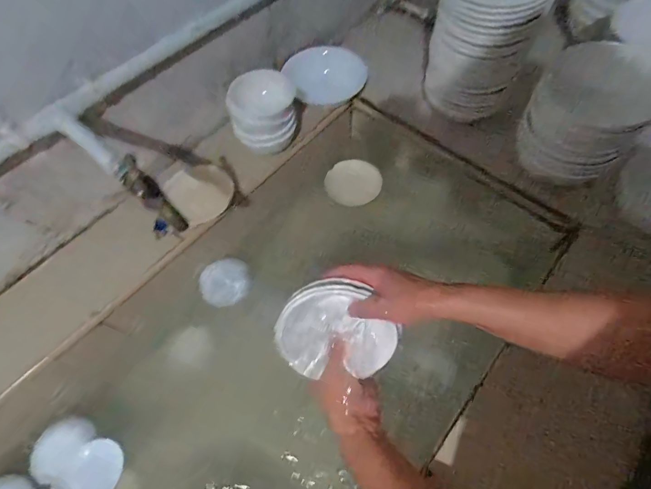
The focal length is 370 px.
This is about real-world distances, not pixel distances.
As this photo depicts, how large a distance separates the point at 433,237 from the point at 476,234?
0.261 ft

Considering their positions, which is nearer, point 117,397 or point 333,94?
point 117,397

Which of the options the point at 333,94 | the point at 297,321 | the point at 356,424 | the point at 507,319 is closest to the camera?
the point at 507,319

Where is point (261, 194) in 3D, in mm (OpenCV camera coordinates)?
(-111, -88, 651)

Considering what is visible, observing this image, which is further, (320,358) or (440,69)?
(440,69)

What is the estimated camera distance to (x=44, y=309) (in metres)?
0.589

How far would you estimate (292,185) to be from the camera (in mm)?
676

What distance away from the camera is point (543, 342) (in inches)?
14.20

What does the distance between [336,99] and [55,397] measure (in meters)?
0.700

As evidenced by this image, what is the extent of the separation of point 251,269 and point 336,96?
39.3 cm

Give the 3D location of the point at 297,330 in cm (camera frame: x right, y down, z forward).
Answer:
(-3.5, 11.4, 49.0)

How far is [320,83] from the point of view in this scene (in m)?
0.744

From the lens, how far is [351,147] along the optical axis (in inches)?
28.57

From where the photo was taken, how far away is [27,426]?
536mm

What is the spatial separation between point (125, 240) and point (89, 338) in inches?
6.33

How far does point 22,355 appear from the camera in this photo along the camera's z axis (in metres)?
0.568

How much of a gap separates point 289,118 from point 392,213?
0.262 metres

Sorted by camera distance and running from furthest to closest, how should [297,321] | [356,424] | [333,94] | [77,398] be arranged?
[333,94] → [77,398] → [297,321] → [356,424]

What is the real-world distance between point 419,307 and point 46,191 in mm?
563

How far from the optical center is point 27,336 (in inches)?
22.66

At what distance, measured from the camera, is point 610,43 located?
48.2cm

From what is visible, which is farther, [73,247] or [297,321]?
[73,247]

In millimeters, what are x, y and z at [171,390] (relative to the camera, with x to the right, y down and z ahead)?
(-252, 241, 617)
